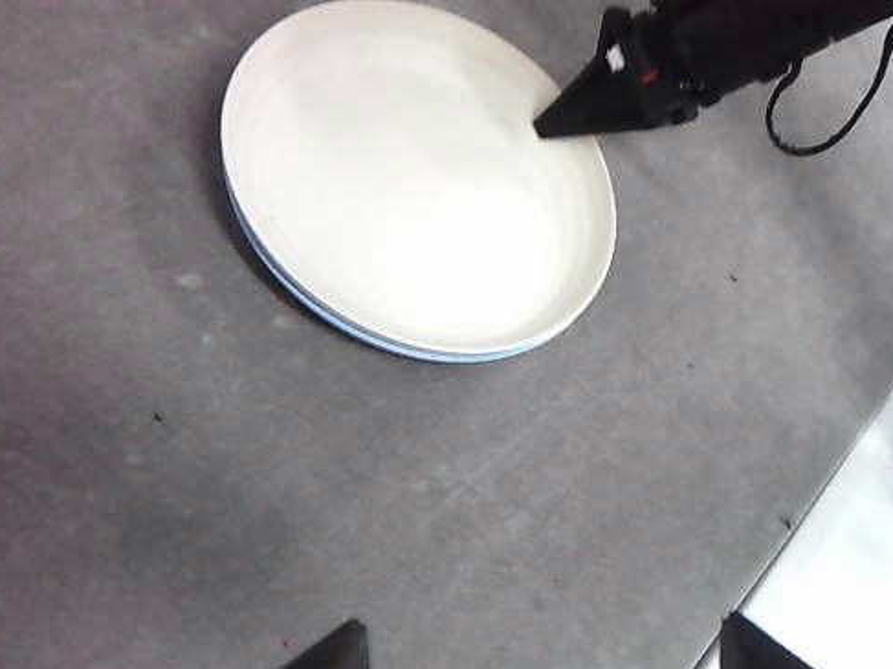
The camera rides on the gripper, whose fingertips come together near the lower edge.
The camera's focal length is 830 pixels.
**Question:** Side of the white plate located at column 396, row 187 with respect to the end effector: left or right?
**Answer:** left

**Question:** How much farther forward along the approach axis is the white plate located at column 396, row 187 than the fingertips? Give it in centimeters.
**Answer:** approximately 35.7cm

